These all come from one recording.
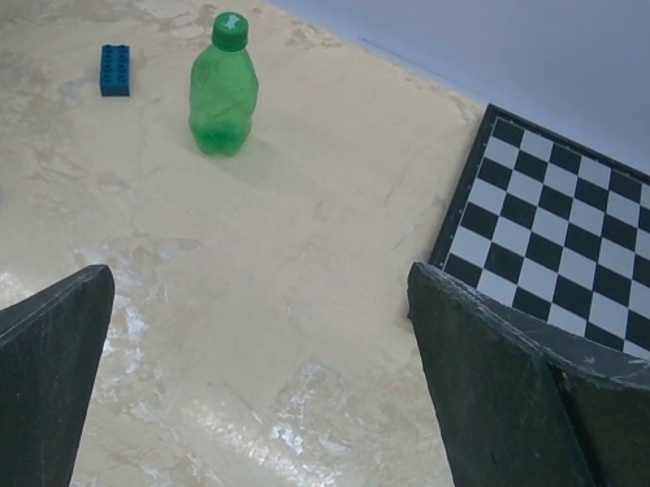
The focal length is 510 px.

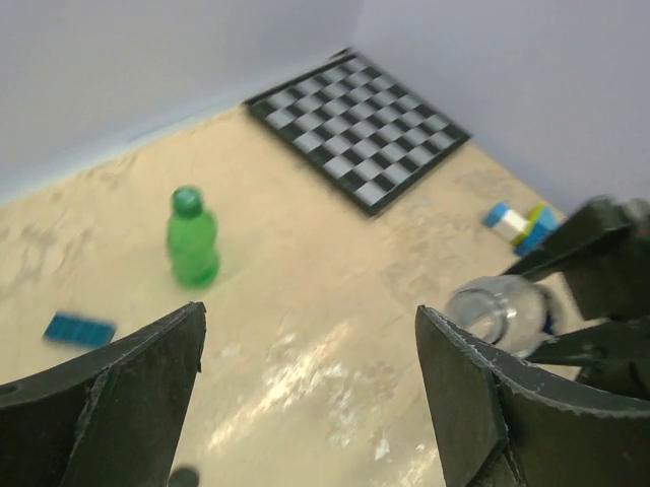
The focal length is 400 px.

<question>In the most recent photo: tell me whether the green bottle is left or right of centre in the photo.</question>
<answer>left</answer>
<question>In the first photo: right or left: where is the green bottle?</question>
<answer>left</answer>
